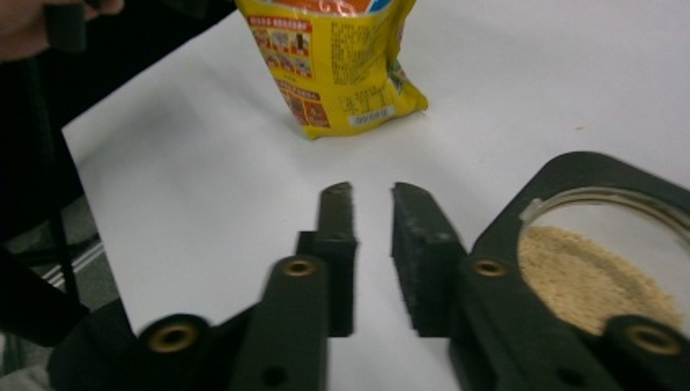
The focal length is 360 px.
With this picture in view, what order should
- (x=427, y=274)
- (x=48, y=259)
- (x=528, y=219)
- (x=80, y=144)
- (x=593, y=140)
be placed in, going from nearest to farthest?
1. (x=427, y=274)
2. (x=528, y=219)
3. (x=593, y=140)
4. (x=80, y=144)
5. (x=48, y=259)

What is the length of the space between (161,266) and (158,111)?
0.614 ft

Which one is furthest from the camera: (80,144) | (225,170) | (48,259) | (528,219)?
(48,259)

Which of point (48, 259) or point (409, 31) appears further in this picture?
point (48, 259)

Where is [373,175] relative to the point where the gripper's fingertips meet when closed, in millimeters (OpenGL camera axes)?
(12, 21, -145)

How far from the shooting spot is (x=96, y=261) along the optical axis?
1233 millimetres

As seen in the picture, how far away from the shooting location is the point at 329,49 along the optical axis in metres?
0.215

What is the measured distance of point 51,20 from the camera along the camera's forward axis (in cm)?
25.9

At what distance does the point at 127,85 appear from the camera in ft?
1.371

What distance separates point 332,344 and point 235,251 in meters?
0.100

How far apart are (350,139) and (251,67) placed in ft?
0.531

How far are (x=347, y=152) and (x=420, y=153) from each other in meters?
0.056

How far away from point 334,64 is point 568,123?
0.527 ft

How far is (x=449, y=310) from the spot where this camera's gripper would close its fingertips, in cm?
4.1

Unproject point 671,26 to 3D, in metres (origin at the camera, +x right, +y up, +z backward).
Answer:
(0.235, 0.121, -0.254)

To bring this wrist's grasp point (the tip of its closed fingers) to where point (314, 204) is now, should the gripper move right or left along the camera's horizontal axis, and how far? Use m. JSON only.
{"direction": "left", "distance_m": 0.030}

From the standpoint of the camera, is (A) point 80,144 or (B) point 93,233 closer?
(A) point 80,144

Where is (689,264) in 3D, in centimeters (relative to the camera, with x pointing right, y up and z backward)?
(17.1, -3.5, -17.5)

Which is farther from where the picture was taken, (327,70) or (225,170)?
(225,170)

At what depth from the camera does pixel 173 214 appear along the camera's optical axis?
29.3cm

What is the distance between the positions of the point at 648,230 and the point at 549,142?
0.074 metres

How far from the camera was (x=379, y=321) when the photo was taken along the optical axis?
0.663 ft

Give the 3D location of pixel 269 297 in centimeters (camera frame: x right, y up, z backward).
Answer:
(-1.3, -1.8, -6.4)

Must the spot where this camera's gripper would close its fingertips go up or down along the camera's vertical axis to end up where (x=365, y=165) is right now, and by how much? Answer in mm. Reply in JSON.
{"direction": "up", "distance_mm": 29}

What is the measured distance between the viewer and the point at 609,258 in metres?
0.166

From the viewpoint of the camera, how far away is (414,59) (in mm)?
309

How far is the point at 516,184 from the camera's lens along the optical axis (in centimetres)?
22.2
